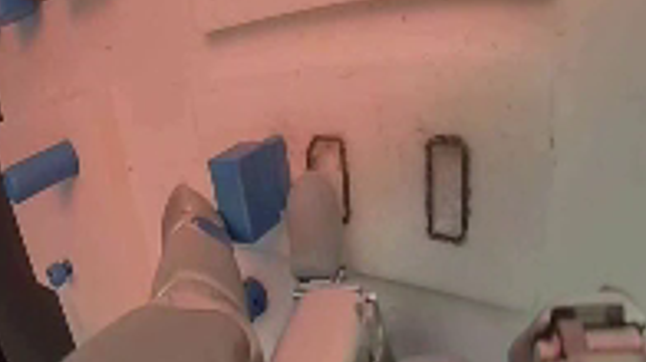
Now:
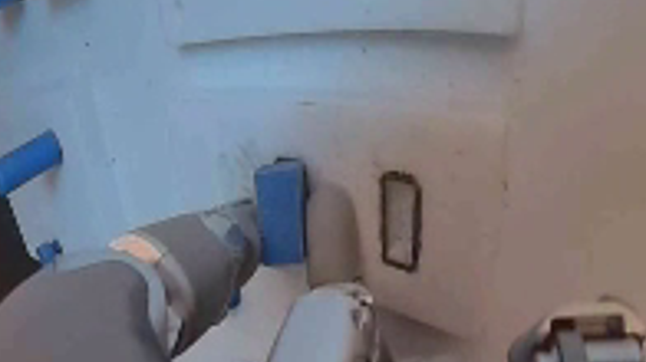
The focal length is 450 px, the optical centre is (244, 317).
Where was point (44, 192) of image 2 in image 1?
[57, 207]
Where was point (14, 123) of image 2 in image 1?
[29, 136]
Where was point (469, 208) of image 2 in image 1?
[518, 168]
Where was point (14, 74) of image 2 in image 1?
[29, 89]
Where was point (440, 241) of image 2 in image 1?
[490, 207]
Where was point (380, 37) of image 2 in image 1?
[421, 4]
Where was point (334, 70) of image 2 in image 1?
[374, 43]
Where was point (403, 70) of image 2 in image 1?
[445, 35]
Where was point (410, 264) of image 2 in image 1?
[458, 235]
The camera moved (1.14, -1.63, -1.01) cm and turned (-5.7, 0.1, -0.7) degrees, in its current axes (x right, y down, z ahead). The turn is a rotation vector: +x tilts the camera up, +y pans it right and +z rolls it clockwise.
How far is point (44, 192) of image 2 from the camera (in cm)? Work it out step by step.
In image 1: (57, 207)
Lens distortion: too large to triangulate
Estimated depth ≈ 26.5 cm
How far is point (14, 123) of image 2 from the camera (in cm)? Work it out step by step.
In image 1: (29, 136)
Lens distortion: too large to triangulate
Estimated depth ≈ 25.5 cm
